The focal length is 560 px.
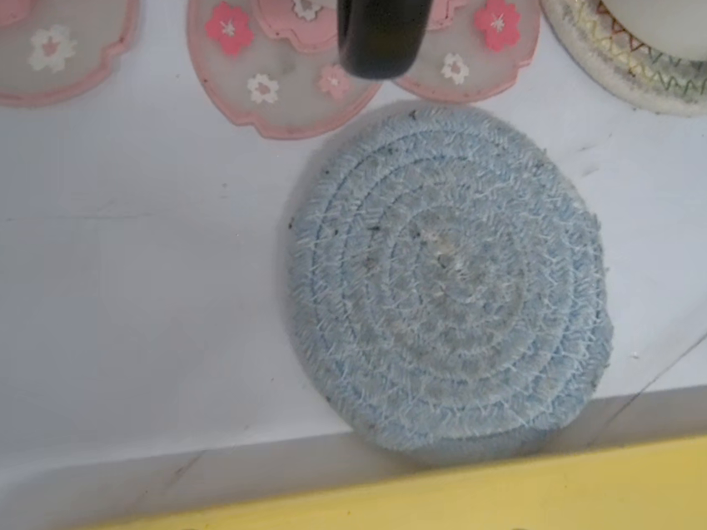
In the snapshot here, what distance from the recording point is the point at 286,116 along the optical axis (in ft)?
0.585

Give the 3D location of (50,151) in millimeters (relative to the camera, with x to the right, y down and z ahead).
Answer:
(-90, -32, 166)

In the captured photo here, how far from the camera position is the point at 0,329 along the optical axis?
15.9cm

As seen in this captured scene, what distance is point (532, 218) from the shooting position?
7.27 inches

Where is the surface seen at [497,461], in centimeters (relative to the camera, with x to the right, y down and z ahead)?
(4.4, 5.6, 17.3)

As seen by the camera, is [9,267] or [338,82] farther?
[338,82]

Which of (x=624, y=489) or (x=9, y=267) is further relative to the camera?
(x=624, y=489)

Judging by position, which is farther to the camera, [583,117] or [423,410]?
[583,117]

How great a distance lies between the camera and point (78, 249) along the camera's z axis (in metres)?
0.165

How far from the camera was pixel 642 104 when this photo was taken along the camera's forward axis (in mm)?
199

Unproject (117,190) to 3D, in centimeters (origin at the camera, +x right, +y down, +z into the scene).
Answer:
(-7.1, -2.1, 16.8)

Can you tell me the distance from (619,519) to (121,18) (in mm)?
215

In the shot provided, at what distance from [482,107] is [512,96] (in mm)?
12

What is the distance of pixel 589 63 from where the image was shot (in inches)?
7.75

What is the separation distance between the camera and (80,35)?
169 millimetres

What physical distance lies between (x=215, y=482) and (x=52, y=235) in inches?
3.24

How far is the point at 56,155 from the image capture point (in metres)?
0.166

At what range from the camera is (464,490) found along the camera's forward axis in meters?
0.174

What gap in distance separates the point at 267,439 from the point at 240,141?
86mm

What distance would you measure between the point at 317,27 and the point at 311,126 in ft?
0.103
